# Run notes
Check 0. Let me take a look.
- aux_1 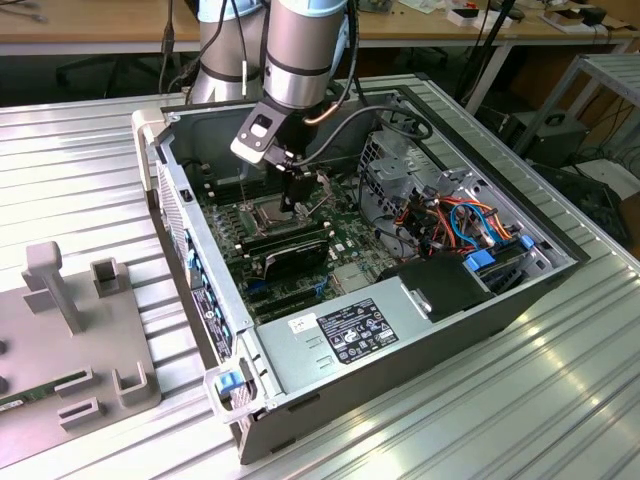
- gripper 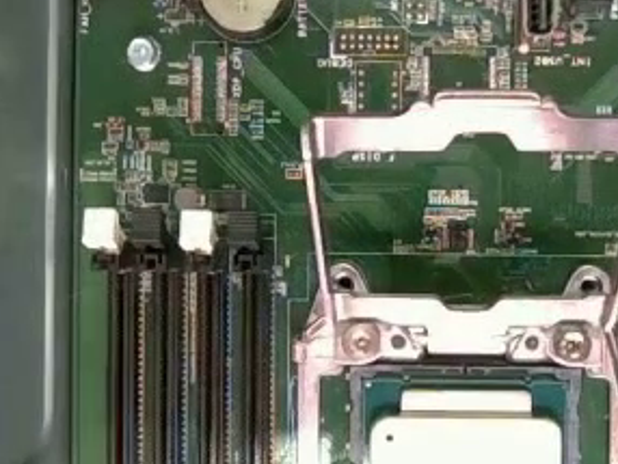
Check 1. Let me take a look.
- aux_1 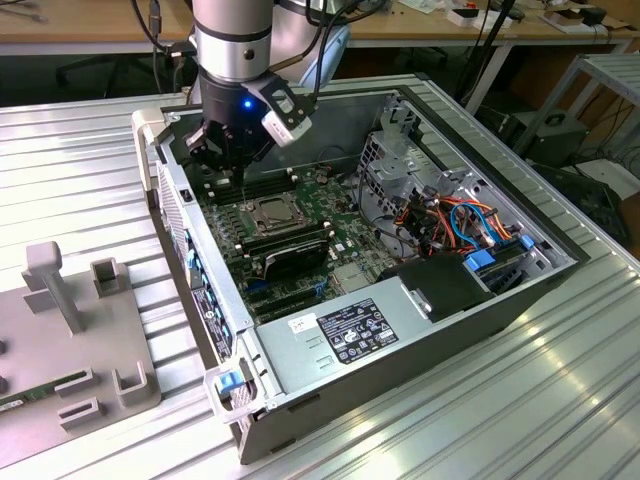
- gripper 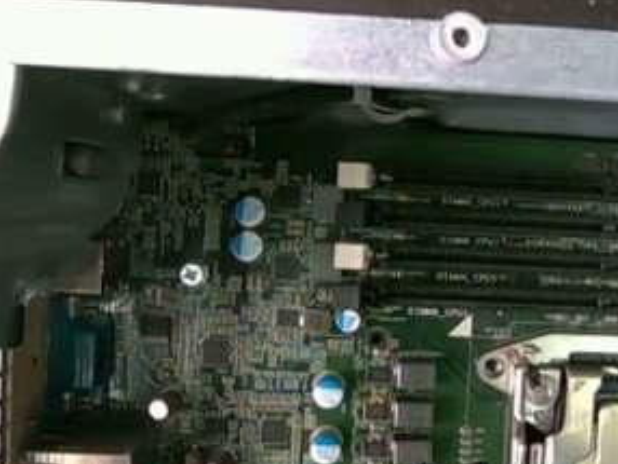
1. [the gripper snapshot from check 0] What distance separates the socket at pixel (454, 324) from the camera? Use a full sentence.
The socket at pixel (454, 324) lies at roughly 0.190 meters from the camera.
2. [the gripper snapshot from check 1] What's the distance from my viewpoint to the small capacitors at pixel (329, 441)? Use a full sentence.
The depth of the small capacitors at pixel (329, 441) is 0.229 meters.
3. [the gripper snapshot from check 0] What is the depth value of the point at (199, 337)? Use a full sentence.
Measured from the camera, the point at (199, 337) is 0.202 meters away.
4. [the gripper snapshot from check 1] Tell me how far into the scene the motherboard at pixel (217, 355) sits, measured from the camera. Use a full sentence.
The z-distance from the camera to the motherboard at pixel (217, 355) is 0.238 meters.
